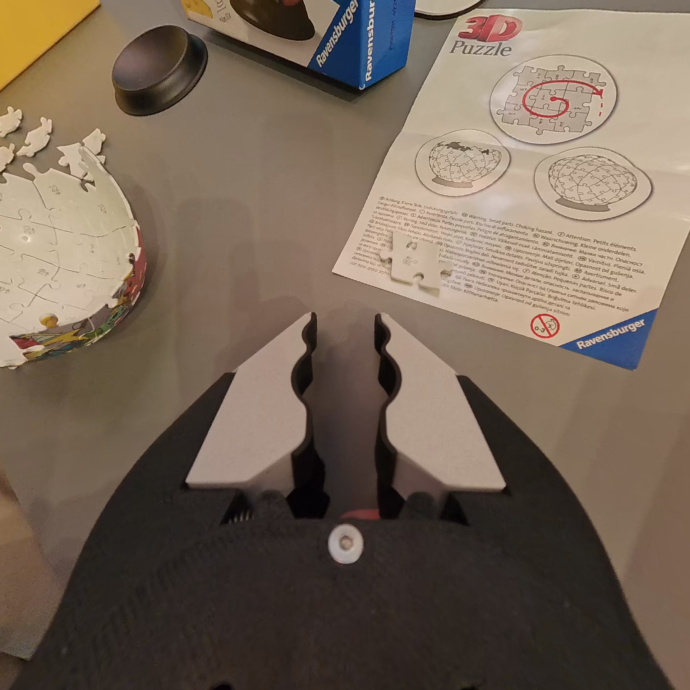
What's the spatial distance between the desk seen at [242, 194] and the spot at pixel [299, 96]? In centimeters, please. 8.6 centimeters
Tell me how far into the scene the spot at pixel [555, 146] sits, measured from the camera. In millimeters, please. 159 millimeters
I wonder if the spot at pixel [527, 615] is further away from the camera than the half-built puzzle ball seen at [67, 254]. no
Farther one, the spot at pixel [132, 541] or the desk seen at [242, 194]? the desk seen at [242, 194]
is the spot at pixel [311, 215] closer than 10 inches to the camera yes
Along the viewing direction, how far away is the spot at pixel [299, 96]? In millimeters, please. 211 millimeters
